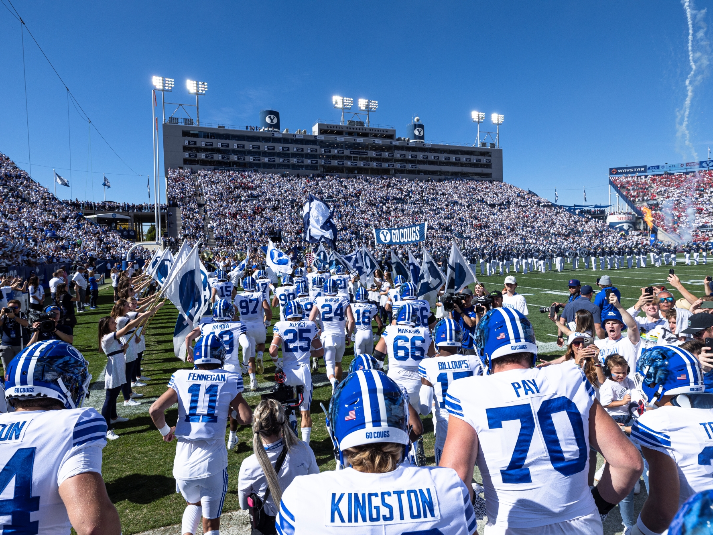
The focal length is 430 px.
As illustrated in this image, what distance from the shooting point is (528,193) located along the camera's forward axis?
69.7 m

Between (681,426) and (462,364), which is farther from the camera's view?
(462,364)

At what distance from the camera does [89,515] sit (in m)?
1.67

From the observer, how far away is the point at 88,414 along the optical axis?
1.88 meters

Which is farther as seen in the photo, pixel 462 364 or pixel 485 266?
pixel 485 266

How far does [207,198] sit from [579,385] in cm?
5273

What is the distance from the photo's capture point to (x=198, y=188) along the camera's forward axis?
54.6 metres

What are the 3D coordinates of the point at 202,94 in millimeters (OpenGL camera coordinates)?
(-23493, 26426, -65511)

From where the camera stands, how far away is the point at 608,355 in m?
4.79

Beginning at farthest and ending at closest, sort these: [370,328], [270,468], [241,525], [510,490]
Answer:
[370,328] > [241,525] > [270,468] > [510,490]

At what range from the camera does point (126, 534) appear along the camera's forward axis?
4059 mm

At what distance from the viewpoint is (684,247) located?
34.7 metres

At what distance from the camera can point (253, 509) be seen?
280 cm

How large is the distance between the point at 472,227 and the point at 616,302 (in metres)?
47.7

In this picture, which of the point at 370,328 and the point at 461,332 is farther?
the point at 370,328

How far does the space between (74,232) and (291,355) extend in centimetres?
3385

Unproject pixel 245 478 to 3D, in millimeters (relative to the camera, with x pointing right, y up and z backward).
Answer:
(-778, -1478, -3022)

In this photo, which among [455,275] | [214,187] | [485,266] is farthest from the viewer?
[214,187]

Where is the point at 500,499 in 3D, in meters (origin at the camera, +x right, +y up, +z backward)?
(0.70, -1.12, -2.11)

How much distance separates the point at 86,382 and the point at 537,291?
68.3 feet

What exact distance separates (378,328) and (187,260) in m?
5.31

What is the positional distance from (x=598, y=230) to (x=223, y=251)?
43432 mm

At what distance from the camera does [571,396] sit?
208 cm
